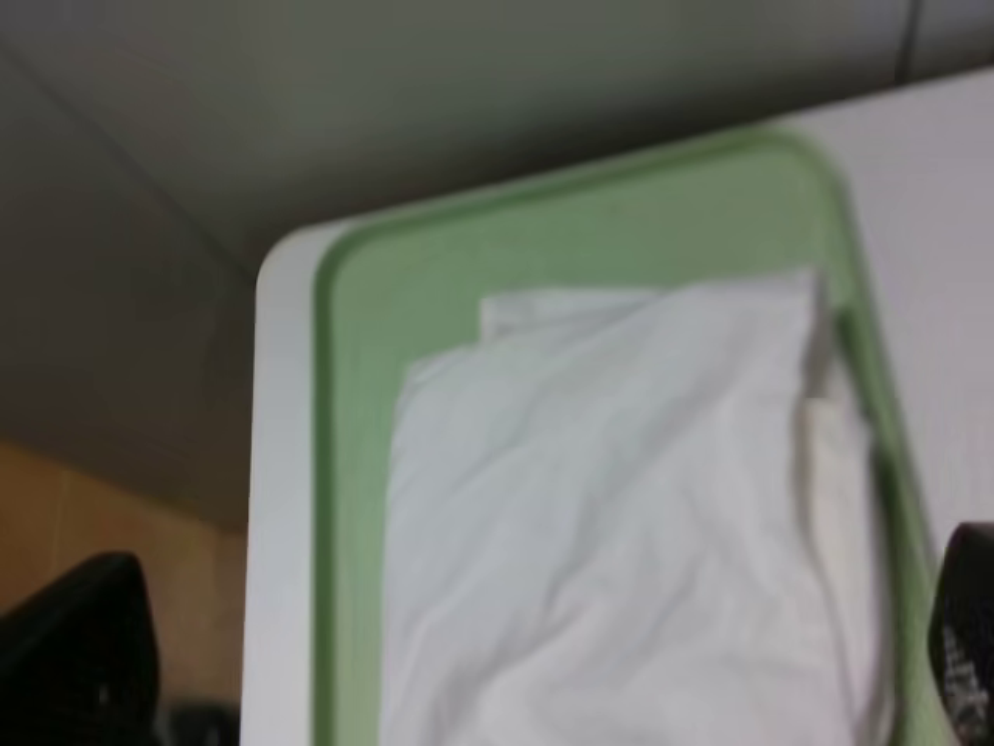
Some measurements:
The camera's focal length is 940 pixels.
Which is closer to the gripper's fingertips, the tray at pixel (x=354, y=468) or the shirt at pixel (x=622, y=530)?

Closer one's the shirt.

